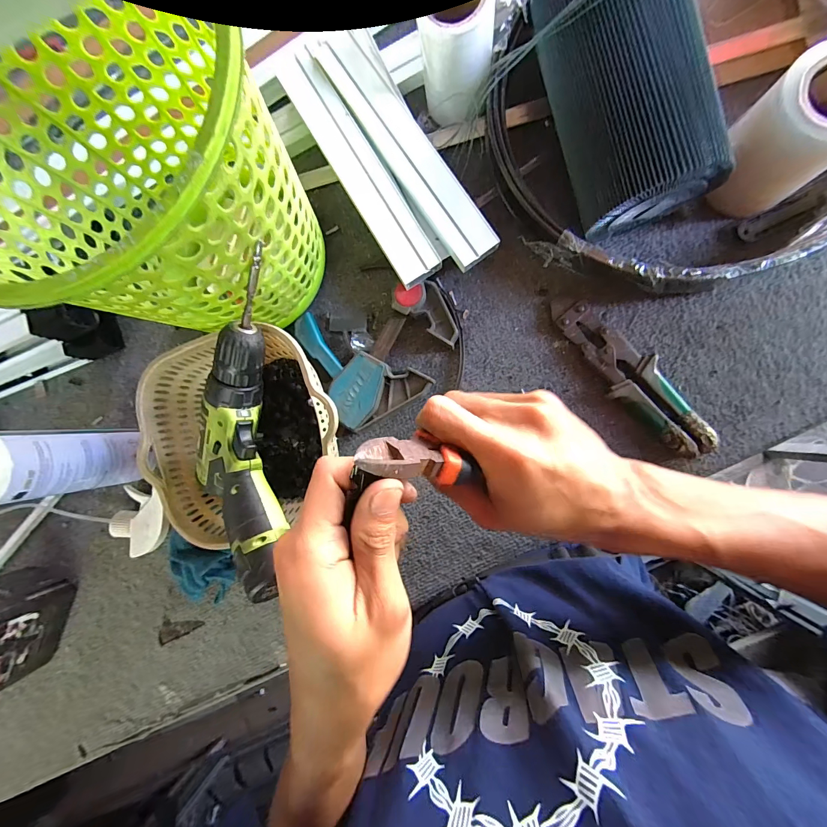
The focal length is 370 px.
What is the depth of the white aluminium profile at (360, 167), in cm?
38.2
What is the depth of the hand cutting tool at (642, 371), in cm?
36.5
